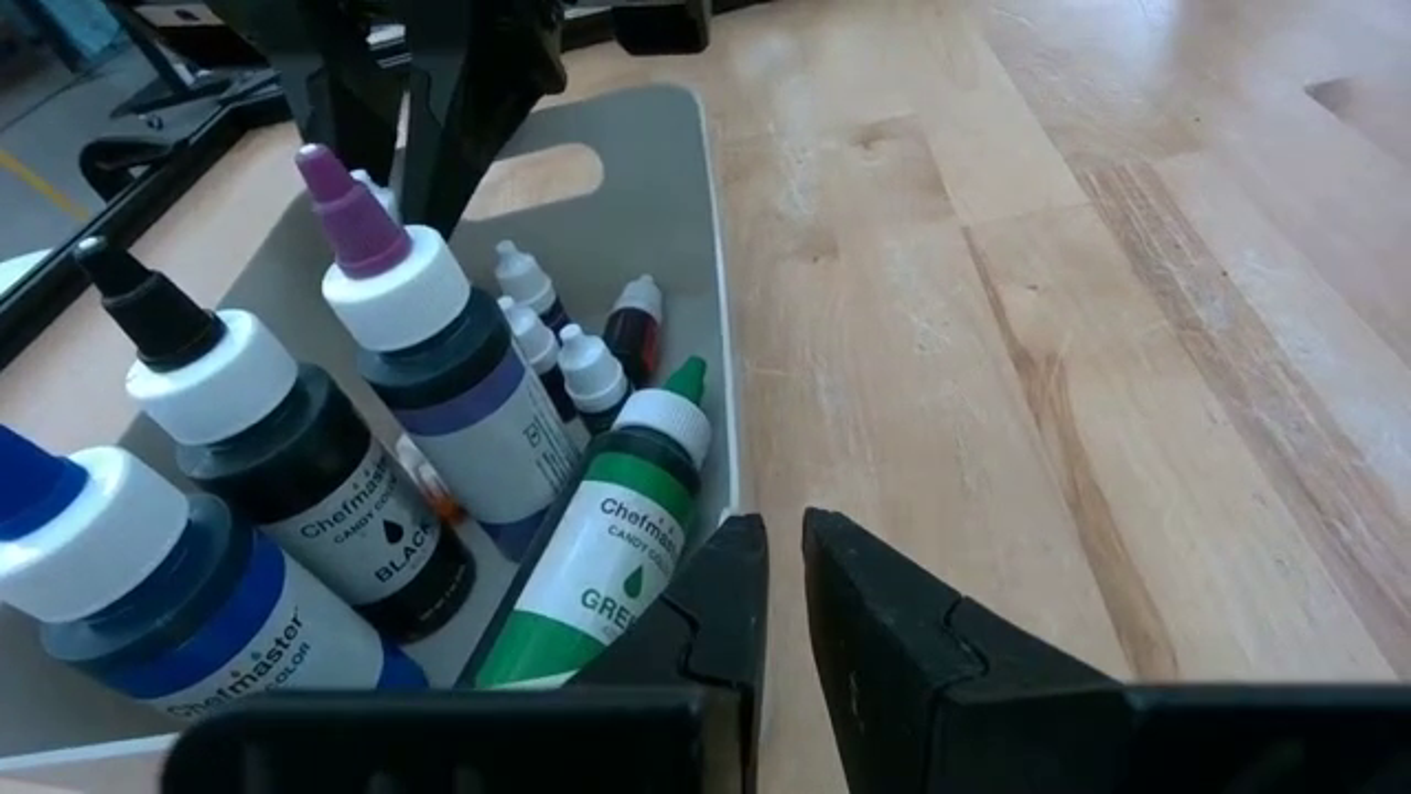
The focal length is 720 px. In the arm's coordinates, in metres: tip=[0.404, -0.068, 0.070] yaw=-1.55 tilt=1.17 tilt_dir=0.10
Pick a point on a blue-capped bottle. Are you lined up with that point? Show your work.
Blue-capped bottle: at (133, 583)
Going straight down, the gripper lands at: (821, 728)
Gap right in the picture ≈ -0.107 m
Gap up in the picture ≈ -0.001 m
Picture right, in the arm's axes = (cos(yaw), sin(yaw)) = (cos(-1.55), sin(-1.55)) = (0.021, -1.000)
Picture up, in the arm's axes = (-sin(yaw), cos(yaw)) = (1.000, 0.021)
Move = gap right × picture right + gap up × picture up = -0.107 × (0.021, -1.000) + (-0.001) × (1.000, 0.021) = (-0.003, 0.107) m
Goal = tip + move = (0.404, -0.068) + (-0.003, 0.107) = (0.401, 0.039) m
Distance to move = √((-0.003)² + 0.107²) = 0.107 m
Lined up (within 0.02 m)? 0.107 ≥ 0.02, so no
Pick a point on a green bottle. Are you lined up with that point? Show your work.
Green bottle: at (600, 537)
Going straight down, the gripper lands at: (821, 728)
Gap right in the picture ≈ -0.043 m
Gap up in the picture ≈ 0.031 m
Picture right, in the arm's axes = (cos(yaw), sin(yaw)) = (cos(-1.55), sin(-1.55)) = (0.021, -1.000)
Picture up, in the arm's axes = (-sin(yaw), cos(yaw)) = (1.000, 0.021)
Move = gap right × picture right + gap up × picture up = -0.043 × (0.021, -1.000) + 0.031 × (1.000, 0.021) = (0.030, 0.044) m
Goal = tip + move = (0.404, -0.068) + (0.030, 0.044) = (0.434, -0.024) m
Distance to move = √(0.030² + 0.044²) = 0.053 m
Lined up (within 0.02 m)? 0.053 ≥ 0.02, so no
